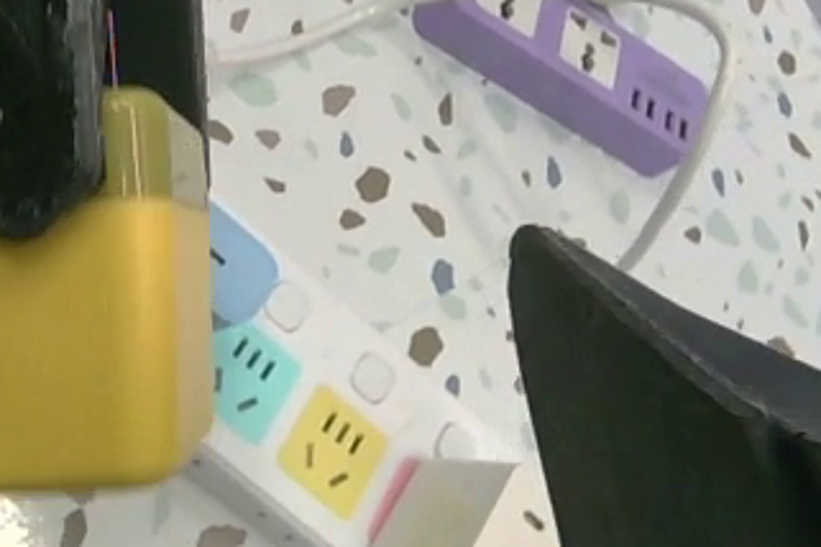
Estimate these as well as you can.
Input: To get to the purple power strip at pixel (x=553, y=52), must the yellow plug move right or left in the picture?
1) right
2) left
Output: 1) right
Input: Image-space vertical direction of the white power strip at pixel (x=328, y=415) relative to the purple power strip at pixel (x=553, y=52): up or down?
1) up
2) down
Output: 2) down
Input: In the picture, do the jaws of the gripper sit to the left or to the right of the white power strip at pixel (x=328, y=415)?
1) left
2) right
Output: 1) left
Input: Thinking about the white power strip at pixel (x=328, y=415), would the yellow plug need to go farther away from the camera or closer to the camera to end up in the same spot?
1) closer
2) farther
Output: 2) farther
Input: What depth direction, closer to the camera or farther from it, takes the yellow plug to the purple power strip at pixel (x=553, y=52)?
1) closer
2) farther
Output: 2) farther
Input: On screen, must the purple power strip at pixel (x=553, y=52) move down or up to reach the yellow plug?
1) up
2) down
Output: 2) down
